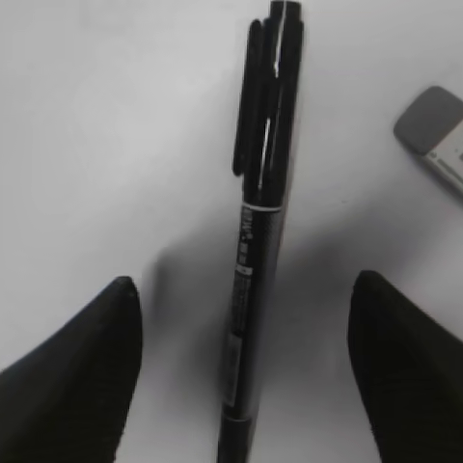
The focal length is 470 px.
The straight-line distance between the gripper tips and the slim black pen at [258, 222] is 2.5 cm.
